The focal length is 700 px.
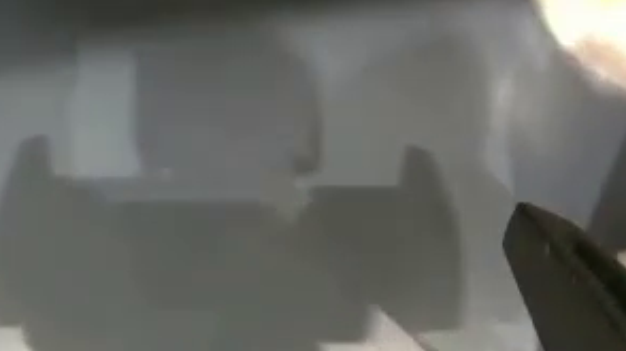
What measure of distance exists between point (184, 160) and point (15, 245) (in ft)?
0.16

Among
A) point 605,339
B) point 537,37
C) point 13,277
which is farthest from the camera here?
point 537,37

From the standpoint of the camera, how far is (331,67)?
0.619 feet

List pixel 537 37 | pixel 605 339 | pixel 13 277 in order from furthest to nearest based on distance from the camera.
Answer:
pixel 537 37
pixel 13 277
pixel 605 339

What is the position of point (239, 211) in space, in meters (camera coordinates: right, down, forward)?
(-0.019, 0.009, 0.179)

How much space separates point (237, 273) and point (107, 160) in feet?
0.14

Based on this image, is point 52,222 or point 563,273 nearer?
point 563,273

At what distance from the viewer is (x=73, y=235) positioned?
0.17 m

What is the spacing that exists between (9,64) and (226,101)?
56 millimetres

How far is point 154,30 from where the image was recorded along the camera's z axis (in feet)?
0.59

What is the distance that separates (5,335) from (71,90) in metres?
0.07

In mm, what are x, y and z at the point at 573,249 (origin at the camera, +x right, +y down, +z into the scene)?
(42, 13, 121)

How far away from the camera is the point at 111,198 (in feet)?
0.57

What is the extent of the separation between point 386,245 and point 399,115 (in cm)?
3.4

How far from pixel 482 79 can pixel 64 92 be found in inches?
4.27

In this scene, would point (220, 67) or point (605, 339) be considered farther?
point (220, 67)

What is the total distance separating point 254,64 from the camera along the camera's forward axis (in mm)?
185

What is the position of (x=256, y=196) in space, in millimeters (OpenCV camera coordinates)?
(-15, 6, 180)

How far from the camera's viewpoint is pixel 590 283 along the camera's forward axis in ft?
0.37

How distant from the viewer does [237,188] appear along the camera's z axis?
0.18 metres

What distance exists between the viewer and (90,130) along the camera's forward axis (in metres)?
0.17

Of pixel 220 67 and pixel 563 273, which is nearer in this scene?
pixel 563 273

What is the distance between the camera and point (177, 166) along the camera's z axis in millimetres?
177
